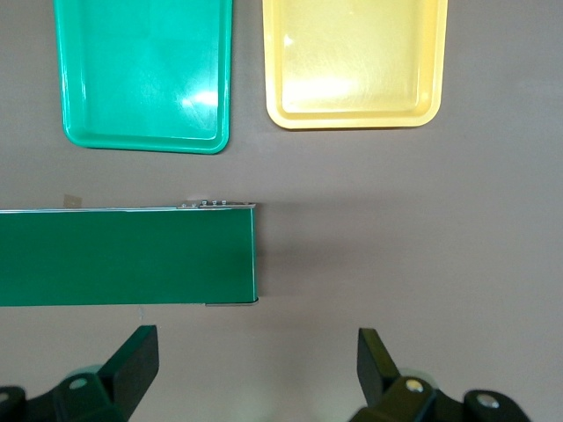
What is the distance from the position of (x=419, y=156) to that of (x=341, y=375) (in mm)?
422

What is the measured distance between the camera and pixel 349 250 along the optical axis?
1.921 ft

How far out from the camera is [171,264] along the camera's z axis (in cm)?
51.6

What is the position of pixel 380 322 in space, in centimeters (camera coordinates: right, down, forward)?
(17.5, 19.8, 61.3)

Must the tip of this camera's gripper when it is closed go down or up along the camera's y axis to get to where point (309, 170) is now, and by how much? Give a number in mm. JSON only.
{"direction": "up", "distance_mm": 129}

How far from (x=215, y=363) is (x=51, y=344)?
30.0cm

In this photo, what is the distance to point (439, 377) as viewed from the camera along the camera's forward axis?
2.093ft

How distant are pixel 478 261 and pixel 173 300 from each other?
518 mm

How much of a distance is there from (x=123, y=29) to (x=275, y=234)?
1.297 ft

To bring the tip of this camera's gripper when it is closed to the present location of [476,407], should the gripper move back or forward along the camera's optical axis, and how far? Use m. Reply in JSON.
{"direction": "back", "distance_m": 0.071}

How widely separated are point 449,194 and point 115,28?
23.26 inches

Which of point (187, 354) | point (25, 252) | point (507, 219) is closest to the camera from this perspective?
point (25, 252)

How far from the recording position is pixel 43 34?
20.18 inches

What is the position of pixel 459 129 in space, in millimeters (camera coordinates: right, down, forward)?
(285, -134, 548)

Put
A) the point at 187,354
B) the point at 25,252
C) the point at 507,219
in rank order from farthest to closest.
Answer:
the point at 187,354 > the point at 507,219 > the point at 25,252

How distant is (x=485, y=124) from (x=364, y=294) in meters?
0.345

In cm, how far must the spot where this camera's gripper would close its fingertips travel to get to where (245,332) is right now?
48.1

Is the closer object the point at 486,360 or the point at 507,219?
the point at 507,219

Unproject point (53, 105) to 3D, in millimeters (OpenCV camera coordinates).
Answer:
(-364, -170, 533)

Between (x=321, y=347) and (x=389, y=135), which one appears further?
(x=321, y=347)

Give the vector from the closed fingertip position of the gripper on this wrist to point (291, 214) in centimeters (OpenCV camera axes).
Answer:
(2.4, -5.6, 40.8)

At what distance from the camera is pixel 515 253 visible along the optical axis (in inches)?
23.26

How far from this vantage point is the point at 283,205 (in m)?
0.569

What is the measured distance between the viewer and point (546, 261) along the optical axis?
59.4 cm

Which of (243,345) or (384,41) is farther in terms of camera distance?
(243,345)

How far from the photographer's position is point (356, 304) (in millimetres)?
606

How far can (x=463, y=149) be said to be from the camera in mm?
554
